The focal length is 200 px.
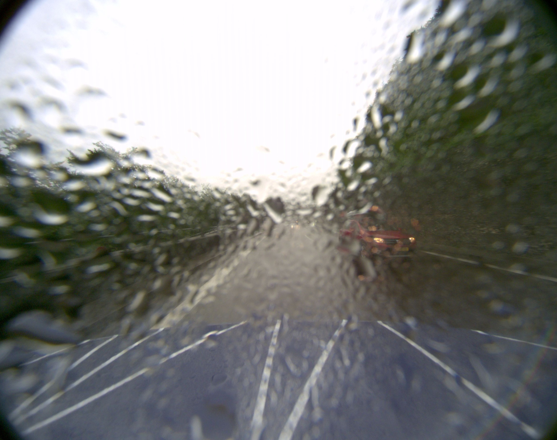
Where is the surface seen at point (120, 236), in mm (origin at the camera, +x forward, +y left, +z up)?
(26586, 21686, -1871)

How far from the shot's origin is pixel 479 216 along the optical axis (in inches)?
313

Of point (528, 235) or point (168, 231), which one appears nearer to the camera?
point (528, 235)

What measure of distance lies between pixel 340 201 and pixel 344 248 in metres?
23.9

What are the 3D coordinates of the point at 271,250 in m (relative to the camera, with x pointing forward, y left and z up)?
(10.65, 0.41, -1.56)

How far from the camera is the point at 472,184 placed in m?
8.61

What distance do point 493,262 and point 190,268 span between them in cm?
1023

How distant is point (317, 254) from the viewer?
931cm

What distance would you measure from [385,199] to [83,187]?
34743 mm

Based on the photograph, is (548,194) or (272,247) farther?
(272,247)

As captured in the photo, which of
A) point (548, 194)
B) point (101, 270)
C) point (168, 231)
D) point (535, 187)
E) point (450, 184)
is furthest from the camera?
point (168, 231)

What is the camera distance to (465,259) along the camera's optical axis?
734 cm

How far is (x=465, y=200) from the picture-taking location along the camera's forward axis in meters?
8.77

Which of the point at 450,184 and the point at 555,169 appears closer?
the point at 555,169

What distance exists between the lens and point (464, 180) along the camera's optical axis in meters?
9.00

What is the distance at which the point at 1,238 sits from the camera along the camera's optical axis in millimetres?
11714

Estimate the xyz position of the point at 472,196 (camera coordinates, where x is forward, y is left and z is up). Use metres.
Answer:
(8.45, -8.31, 1.11)

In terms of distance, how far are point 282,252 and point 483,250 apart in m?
8.09

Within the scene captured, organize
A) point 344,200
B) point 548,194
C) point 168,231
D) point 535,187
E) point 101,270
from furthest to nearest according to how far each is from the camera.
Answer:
point 344,200, point 168,231, point 535,187, point 548,194, point 101,270

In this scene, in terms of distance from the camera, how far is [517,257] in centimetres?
632

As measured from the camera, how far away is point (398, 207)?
13.8m

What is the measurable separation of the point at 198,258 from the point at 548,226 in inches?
449

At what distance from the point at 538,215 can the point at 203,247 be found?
37.9ft
